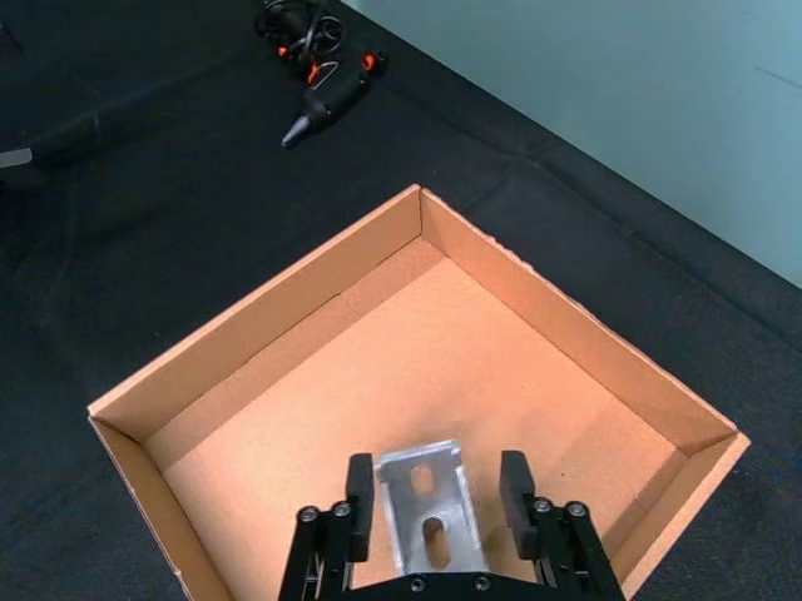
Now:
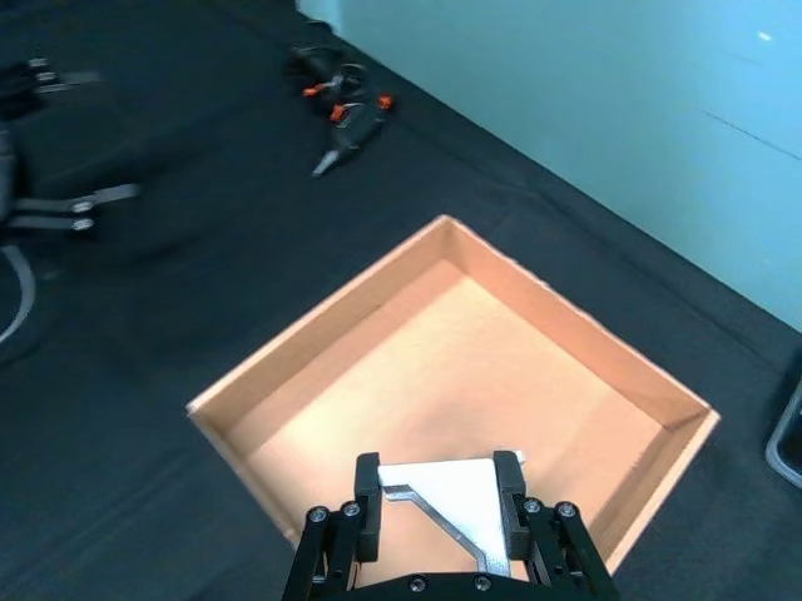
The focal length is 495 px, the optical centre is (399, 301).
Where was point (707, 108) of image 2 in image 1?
[759, 64]
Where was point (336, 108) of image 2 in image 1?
[313, 69]
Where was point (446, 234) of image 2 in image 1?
[419, 208]
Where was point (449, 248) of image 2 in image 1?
[424, 224]
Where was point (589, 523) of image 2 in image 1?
hidden
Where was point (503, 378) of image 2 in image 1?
[479, 382]
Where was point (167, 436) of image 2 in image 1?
[82, 440]
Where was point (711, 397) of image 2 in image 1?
[740, 415]
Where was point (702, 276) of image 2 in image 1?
[739, 260]
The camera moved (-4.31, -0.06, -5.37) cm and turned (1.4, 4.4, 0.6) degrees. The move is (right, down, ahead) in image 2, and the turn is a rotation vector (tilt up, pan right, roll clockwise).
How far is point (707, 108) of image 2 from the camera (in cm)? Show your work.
Same point in image 1: (759, 64)
Lens distortion: small
Corrected for the turn = (759, 64) rotated by (-1.4, -4.4, -0.6) degrees = (698, 87)
Shift in y = 87 - 108 = -21 px
Pixels from centre = 87 - 301 = -214 px
Depth = (focal length × move down - pixels from centre × move ahead) / shift = (495 × (-0.06) - (-214) × (-5.37)) / (-21) = (-29.7 - 1149.18) / (-21) = -1178.88 / (-21) = 56.1 cm
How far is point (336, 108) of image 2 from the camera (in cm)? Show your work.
Same point in image 1: (313, 69)
Lens distortion: small
Corrected for the turn = (313, 69) rotated by (-1.4, -4.4, -0.6) degrees = (272, 81)
Shift in x = 272 - 336 = -64 px
Pixels from centre = 272 - 399 = -127 px
Depth = (focal length × move right - pixels from centre × move ahead) / shift = (495 × (-4.31) - (-127) × (-5.37)) / (-64) = (-2133.45 - 681.99) / (-64) = -2815.44 / (-64) = 44.0 cm
